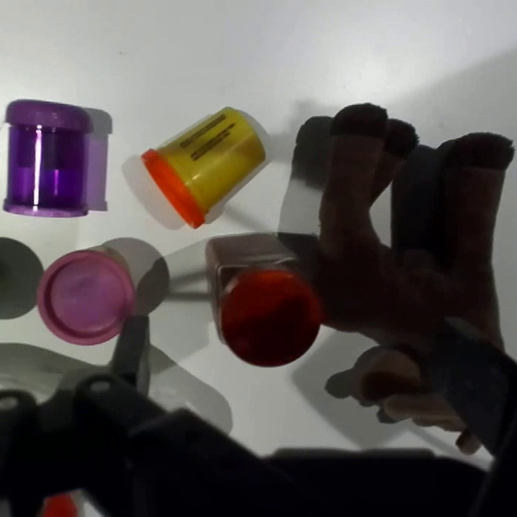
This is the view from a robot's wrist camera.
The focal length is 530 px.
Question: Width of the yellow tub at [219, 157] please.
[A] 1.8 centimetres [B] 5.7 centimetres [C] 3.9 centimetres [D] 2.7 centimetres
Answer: C

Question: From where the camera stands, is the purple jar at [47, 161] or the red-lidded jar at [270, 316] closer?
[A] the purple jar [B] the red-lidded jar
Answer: B

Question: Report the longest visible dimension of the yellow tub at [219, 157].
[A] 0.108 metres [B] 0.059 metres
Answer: B

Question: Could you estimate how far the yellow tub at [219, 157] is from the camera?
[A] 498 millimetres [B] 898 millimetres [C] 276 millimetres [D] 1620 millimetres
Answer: C

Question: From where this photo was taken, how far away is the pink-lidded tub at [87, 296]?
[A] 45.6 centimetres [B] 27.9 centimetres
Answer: B

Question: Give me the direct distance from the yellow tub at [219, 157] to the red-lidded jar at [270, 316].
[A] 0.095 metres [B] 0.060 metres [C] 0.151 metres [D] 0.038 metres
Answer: A

